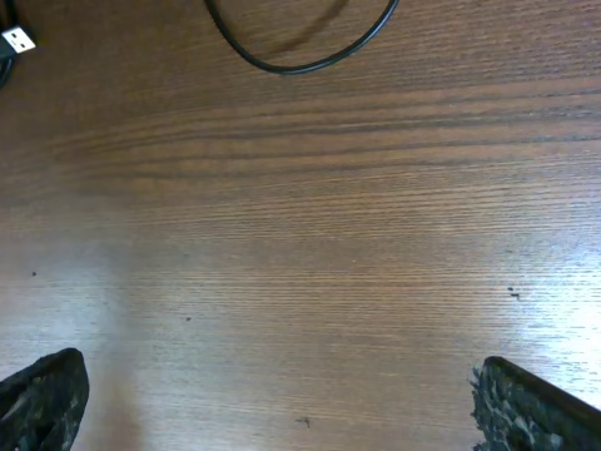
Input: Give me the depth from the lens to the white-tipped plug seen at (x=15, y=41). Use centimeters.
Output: 21.8 centimeters
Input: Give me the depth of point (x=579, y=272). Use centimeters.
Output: 21.3 centimeters
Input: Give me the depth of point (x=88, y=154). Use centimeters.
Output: 24.5 centimeters
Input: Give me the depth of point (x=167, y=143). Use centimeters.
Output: 23.2 centimeters
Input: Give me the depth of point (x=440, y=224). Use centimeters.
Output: 21.8 centimeters
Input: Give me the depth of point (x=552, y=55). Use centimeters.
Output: 18.2 centimeters
